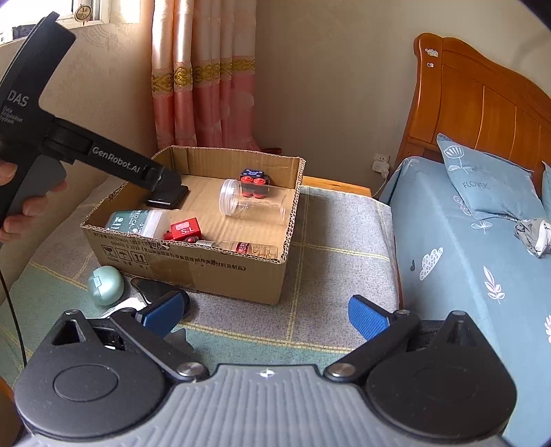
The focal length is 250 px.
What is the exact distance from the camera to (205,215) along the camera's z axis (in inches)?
14.90

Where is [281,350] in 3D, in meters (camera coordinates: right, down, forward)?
(0.016, 0.120, 0.250)

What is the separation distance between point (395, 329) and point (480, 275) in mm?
642

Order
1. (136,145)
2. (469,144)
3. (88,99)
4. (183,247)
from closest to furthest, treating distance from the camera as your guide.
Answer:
(183,247) → (88,99) → (136,145) → (469,144)

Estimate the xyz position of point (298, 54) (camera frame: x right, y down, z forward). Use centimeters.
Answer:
(14.6, -83.8, 96.2)

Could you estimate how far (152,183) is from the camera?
0.158m

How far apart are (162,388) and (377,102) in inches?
52.09

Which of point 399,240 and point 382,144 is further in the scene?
point 382,144

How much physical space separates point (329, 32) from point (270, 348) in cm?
123.7

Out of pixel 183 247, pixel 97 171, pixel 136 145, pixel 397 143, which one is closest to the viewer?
pixel 183 247

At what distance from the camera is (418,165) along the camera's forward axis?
2.963 ft

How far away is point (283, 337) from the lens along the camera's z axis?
26.2cm

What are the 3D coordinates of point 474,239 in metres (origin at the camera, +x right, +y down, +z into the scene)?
(0.617, 0.012, 0.578)

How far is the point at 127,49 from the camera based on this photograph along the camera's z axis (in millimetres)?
431

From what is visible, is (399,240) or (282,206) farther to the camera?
(399,240)

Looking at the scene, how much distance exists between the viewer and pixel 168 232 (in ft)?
1.041

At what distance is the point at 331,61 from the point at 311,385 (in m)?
1.267

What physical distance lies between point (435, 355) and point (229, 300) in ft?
0.850

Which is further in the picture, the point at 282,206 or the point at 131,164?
the point at 282,206

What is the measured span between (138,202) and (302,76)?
1.027m

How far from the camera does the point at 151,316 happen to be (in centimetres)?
9.6

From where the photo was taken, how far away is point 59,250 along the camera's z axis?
31.9 cm

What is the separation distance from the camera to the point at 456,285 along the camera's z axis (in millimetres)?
517
